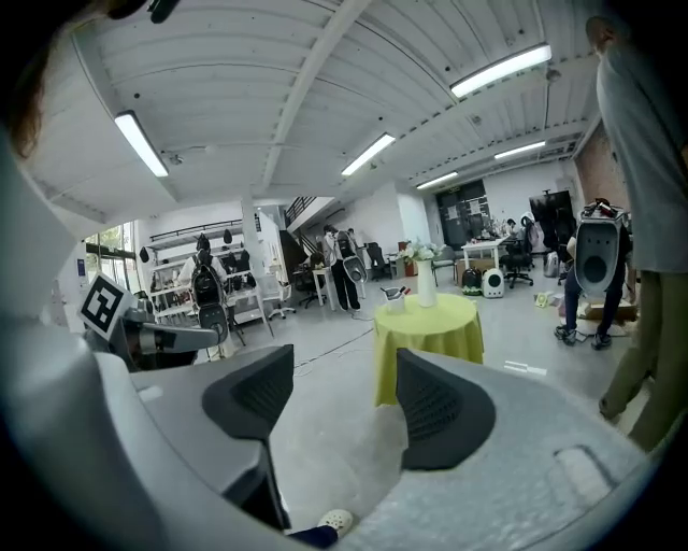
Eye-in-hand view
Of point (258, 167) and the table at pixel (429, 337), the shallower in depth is the table at pixel (429, 337).
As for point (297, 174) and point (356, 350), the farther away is point (297, 174).
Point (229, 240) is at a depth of 8.0ft.
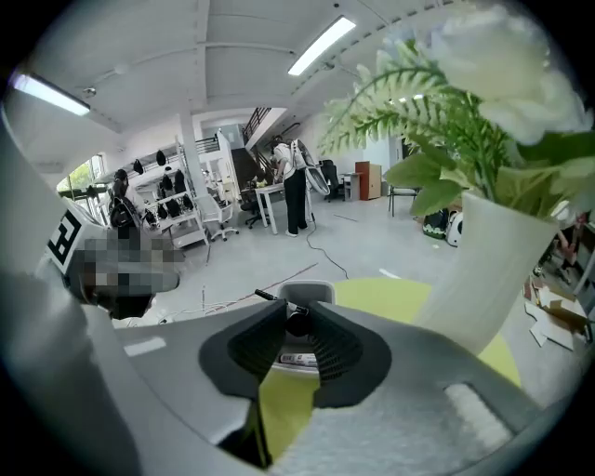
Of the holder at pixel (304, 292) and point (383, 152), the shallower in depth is the holder at pixel (304, 292).
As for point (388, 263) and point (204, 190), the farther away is point (204, 190).
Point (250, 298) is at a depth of 3.7ft.
